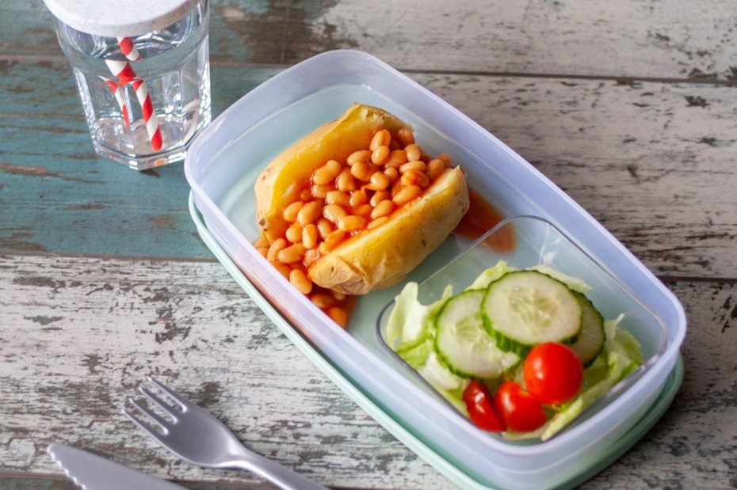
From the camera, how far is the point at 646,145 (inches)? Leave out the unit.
31.6
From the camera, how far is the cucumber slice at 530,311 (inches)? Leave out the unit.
25.7
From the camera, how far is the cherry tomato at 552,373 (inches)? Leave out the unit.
24.7
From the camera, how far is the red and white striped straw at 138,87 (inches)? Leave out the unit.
29.7
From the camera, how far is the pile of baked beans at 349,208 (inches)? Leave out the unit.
28.2
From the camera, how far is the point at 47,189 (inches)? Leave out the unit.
30.6
